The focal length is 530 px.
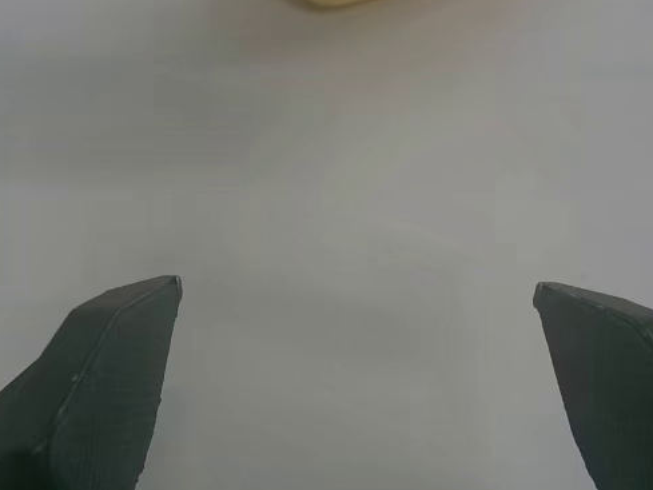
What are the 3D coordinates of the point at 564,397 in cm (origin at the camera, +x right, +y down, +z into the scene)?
(4.1, 2.6, 9.0)

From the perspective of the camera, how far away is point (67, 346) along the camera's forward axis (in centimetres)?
6.5

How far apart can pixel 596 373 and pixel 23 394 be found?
7.8 centimetres

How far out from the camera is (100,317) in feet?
0.231

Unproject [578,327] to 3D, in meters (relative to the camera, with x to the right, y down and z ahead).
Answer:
(0.040, 0.013, 0.083)

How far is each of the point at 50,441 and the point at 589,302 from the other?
0.075 meters

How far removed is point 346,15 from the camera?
19.9cm

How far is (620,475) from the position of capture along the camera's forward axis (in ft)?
0.232

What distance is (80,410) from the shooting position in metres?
0.061

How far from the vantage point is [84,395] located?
0.061m

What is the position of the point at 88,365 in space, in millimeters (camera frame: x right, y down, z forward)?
(-29, 15, 63)

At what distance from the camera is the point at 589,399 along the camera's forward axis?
0.264 ft

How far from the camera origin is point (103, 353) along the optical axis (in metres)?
0.066

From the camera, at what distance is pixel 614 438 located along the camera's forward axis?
2.87 inches
